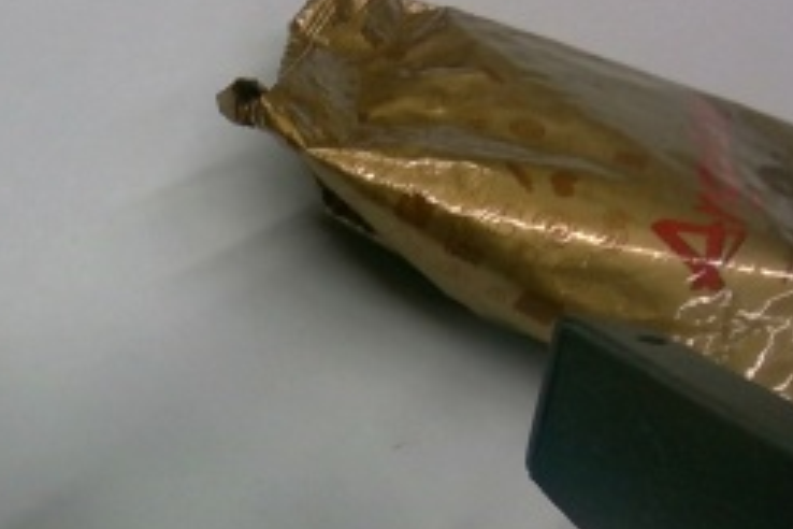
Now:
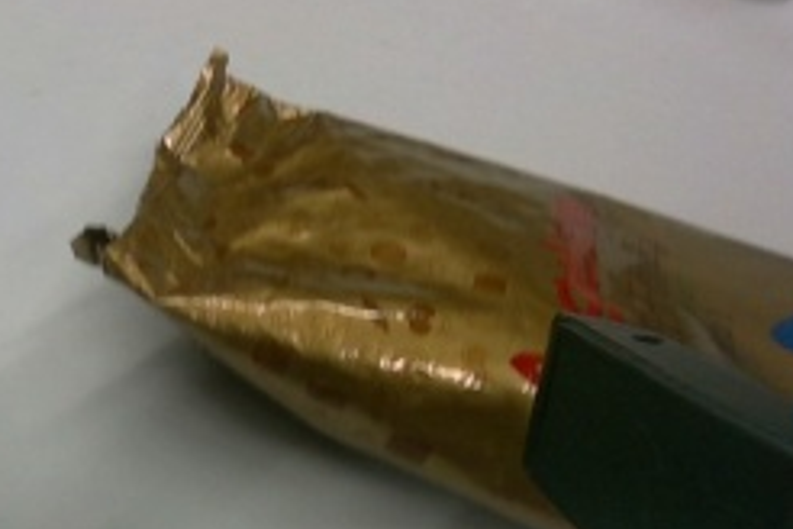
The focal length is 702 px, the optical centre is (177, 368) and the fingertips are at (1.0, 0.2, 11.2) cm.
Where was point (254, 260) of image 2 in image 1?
[394, 126]
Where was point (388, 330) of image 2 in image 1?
[532, 191]
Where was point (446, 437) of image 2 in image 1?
[578, 295]
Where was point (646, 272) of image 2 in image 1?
[779, 170]
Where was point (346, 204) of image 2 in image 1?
[483, 85]
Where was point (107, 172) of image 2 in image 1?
[227, 57]
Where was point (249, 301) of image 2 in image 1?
[397, 156]
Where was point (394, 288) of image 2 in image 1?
[536, 158]
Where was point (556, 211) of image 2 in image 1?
[689, 109]
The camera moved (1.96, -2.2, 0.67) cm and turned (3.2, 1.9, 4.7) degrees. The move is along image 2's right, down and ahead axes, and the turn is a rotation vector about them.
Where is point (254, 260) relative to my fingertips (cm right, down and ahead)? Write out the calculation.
In image 1: (394, 126)
Lens distortion: small
Without the rotation = (394, 126) rotated by (-3.2, -1.9, -4.7) degrees = (347, 156)
Shift in y = 156 − 260 = -104 px
Pixels from centre = 156 − 368 = -212 px
Depth = (focal length × move down − pixels from centre × move ahead) ÷ shift = (702 × (-2.2) − (-212) × 0.67) ÷ (-104) = (-1544.4 − (-142.04)) ÷ (-104) = -1402.36 ÷ (-104) = 13.5 cm
Right of the camera = (x − centre x) × depth ÷ focal length = (254 − 177) × 13.5 ÷ 702 = 1.5 cm
Down from the camera = (y − centre y) × depth ÷ focal length = (260 − 368) × 13.5 ÷ 702 = -2.1 cm
From the fingertips = (right, down, depth) − fingertips = (1.5, -2.1, 13.5) − (1.0, 0.2, 11.2) = (0.5, -2.3, 2.3) cm
Between the fingers? no
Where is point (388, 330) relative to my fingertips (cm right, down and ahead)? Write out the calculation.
In image 1: (532, 191)
Lens distortion: small
Without the rotation = (532, 191) rotated by (-3.2, -1.9, -4.7) degrees = (485, 208)
Shift in y = 208 − 330 = -122 px
Pixels from centre = 208 − 368 = -160 px
Depth = (focal length × move down − pixels from centre × move ahead) ÷ shift = (702 × (-2.2) − (-160) × 0.67) ÷ (-122) = (-1544.4 − (-107.2)) ÷ (-122) = -1437.2 ÷ (-122) = 11.8 cm
Right of the camera = (x − centre x) × depth ÷ focal length = (388 − 177) × 11.8 ÷ 702 = 3.5 cm
Down from the camera = (y − centre y) × depth ÷ focal length = (330 − 368) × 11.8 ÷ 702 = -0.6 cm
From the fingertips = (right, down, depth) − fingertips = (3.5, -0.6, 11.8) − (1.0, 0.2, 11.2) = (2.5, -0.8, 0.6) cm
Between the fingers? maybe
